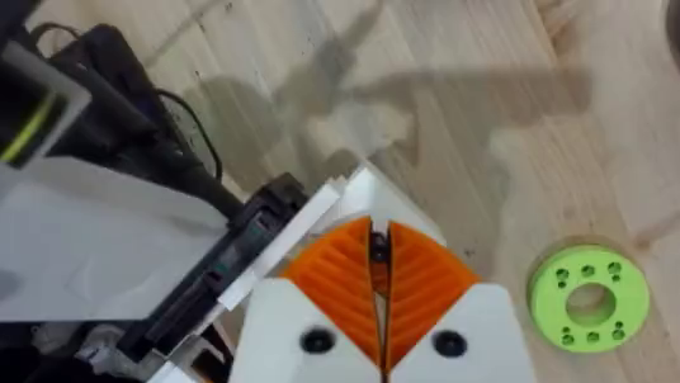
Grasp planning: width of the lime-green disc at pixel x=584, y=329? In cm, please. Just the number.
8.9
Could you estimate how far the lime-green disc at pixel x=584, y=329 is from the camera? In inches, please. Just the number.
14.5
